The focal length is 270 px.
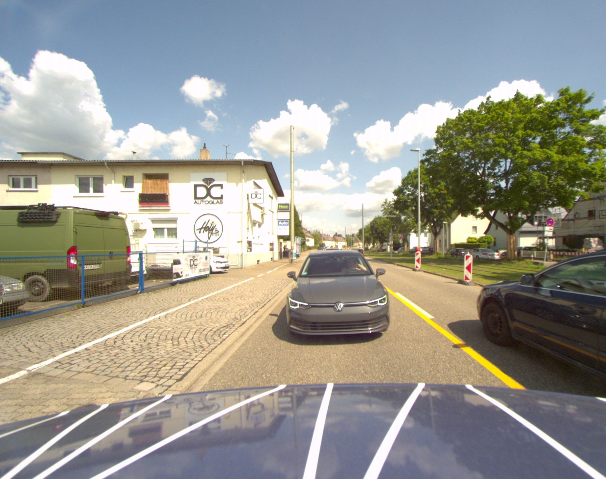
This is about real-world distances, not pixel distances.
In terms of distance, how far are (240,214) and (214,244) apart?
8.89ft

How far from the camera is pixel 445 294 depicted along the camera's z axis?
852cm

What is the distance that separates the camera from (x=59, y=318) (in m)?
6.66

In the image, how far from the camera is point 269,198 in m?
25.4

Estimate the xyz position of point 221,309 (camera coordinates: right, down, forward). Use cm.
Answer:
(-209, 185, 726)

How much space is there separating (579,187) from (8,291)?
32405mm

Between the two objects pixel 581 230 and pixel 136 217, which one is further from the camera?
pixel 581 230

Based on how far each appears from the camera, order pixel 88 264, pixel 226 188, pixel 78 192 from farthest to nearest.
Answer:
pixel 78 192 > pixel 226 188 > pixel 88 264

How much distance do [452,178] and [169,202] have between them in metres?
22.5

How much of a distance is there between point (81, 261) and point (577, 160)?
27.2m

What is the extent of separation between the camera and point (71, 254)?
25.7 feet

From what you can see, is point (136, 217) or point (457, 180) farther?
point (457, 180)

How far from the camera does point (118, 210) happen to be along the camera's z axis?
1983 cm

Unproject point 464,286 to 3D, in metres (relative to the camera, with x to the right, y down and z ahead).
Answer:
(6.44, 1.88, 9.98)

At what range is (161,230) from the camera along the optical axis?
19.9 metres

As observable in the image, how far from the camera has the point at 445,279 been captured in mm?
12536

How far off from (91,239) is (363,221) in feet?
156

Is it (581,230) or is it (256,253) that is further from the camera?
(581,230)

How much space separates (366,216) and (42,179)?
43763 mm

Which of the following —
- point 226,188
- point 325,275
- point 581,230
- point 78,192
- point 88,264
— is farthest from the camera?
point 581,230

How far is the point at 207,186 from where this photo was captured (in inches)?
754

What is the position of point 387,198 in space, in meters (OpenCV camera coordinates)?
(18.25, -8.72, 56.21)

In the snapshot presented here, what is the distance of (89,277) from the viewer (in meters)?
7.16
